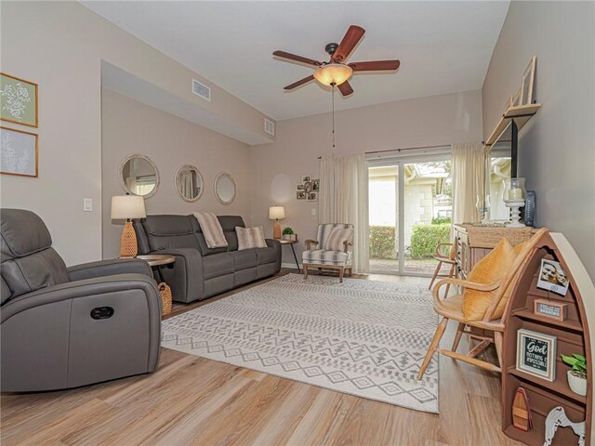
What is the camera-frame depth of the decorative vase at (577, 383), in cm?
117.6
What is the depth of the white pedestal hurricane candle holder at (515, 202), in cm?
206.8
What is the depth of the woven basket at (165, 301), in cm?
322.5
